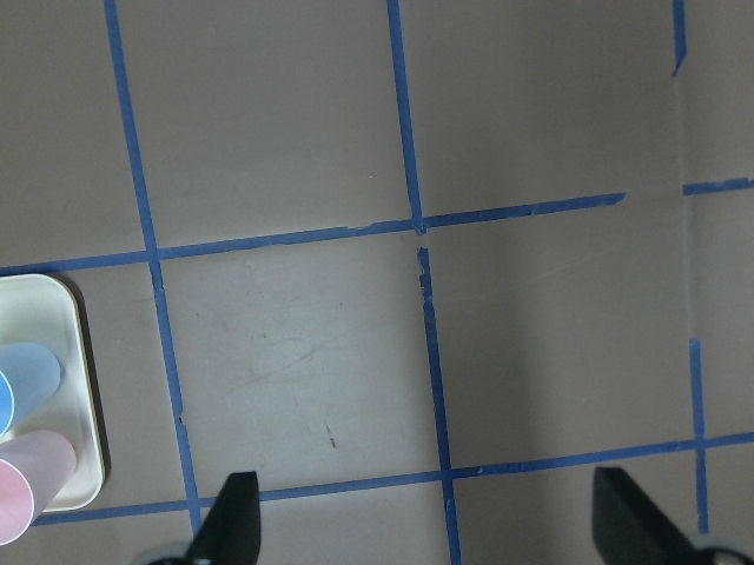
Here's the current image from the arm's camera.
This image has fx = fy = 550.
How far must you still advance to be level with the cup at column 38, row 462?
approx. 28.5cm

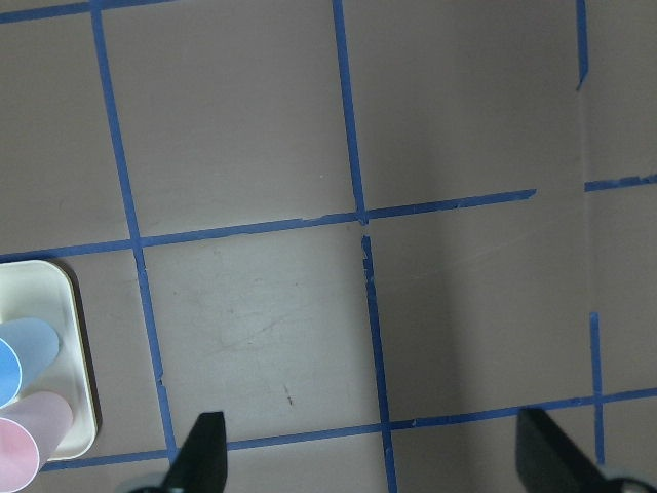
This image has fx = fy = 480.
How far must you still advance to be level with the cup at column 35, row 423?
approx. 28.7cm

